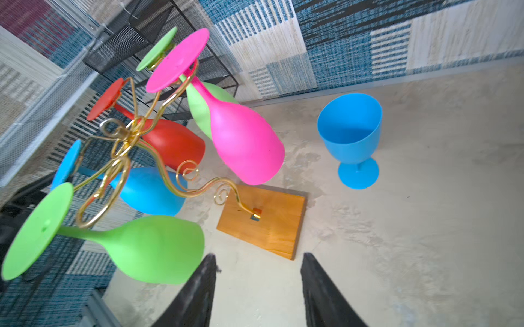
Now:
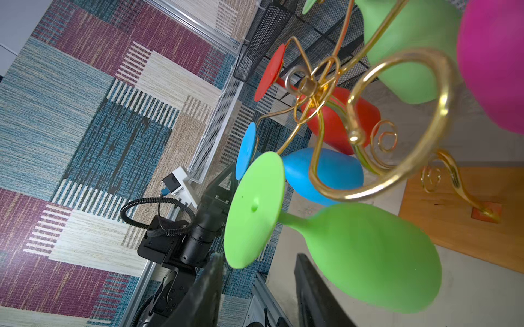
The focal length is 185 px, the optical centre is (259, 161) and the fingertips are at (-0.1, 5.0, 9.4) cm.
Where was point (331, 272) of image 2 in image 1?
[124, 268]
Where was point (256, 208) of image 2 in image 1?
[46, 228]
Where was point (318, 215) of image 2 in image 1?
[118, 228]
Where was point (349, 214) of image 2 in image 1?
[142, 224]
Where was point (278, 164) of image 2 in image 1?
[71, 196]
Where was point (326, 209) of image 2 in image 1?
[129, 222]
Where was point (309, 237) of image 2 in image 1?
[105, 244]
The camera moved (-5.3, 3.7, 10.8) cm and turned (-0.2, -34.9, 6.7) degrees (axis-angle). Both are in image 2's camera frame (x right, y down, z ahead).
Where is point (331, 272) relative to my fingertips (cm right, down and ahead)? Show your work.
In image 1: (124, 268)
Lens distortion: small
With the camera's turn undone = (124, 268) rotated by (0.2, 34.9, -6.7) degrees = (265, 254)
Parallax in x = 265 - 331 = -66 px
Pixels from centre = 265 - 259 = 6 px
Depth = (focal length · move right - pixels from centre · move ahead) / parallax = (185 · (-5.3) - 6 · 10.8) / (-66) = (-980.5 - 64.8) / (-66) = -1045.3 / (-66) = 15.8 cm
Right of the camera ≈ 6.2 cm
Down from the camera ≈ 8.9 cm
From the fingertips = (right, down, depth) - fingertips = (6.2, 8.9, 15.8) - (-0.1, 5.0, 9.4) = (6.3, 3.9, 6.4) cm
Between the fingers? no
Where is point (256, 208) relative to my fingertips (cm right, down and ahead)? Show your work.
In image 1: (46, 228)
Lens distortion: small
With the camera's turn undone = (46, 228) rotated by (0.2, 34.9, -6.7) degrees = (218, 217)
Parallax in x = 218 - 256 = -38 px
Pixels from centre = 218 - 259 = -41 px
Depth = (focal length · move right - pixels from centre · move ahead) / parallax = (185 · (-5.3) - (-41) · 10.8) / (-38) = (-980.5 - (-442.8)) / (-38) = -537.7 / (-38) = 14.2 cm
Right of the camera ≈ -0.2 cm
Down from the camera ≈ 3.4 cm
From the fingertips = (right, down, depth) - fingertips = (-0.2, 3.4, 14.2) - (-0.1, 5.0, 9.4) = (-0.1, -1.6, 4.8) cm
Between the fingers? no
